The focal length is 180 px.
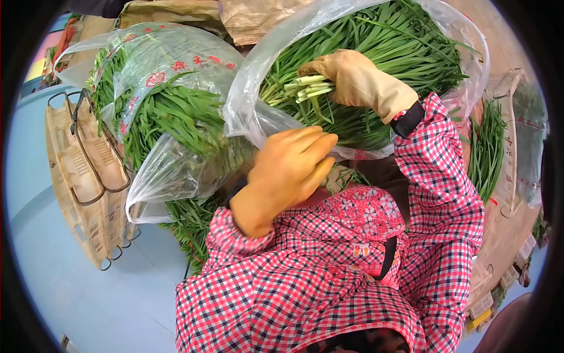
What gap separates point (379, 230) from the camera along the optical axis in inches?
12.07

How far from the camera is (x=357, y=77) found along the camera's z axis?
191 mm

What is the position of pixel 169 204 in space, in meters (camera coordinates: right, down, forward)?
(-0.235, 0.051, 0.329)

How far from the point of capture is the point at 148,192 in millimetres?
233

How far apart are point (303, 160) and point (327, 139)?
2.00 inches

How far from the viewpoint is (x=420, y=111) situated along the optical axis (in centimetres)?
17.6

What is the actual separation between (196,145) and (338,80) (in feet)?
0.76

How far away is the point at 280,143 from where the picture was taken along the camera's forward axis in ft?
0.72

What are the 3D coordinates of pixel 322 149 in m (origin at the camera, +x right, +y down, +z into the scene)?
(0.052, -0.039, 0.218)

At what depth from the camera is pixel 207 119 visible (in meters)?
0.27

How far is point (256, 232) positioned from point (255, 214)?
0.04 m

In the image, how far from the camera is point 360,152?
0.36m

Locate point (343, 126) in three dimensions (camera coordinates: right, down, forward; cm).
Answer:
(14.8, -12.9, 39.6)

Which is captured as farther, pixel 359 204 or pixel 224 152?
pixel 224 152

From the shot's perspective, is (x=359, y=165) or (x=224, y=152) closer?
(x=224, y=152)

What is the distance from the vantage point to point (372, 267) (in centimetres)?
28.9

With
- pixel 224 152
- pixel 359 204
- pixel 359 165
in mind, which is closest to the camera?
pixel 359 204

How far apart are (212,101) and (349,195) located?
356mm

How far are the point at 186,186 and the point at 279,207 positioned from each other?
17.2 cm

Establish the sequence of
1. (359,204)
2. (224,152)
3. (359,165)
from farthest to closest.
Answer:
(359,165), (224,152), (359,204)

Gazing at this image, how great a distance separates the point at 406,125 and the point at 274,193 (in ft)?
0.63

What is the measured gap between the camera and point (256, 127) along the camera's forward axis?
10.06 inches
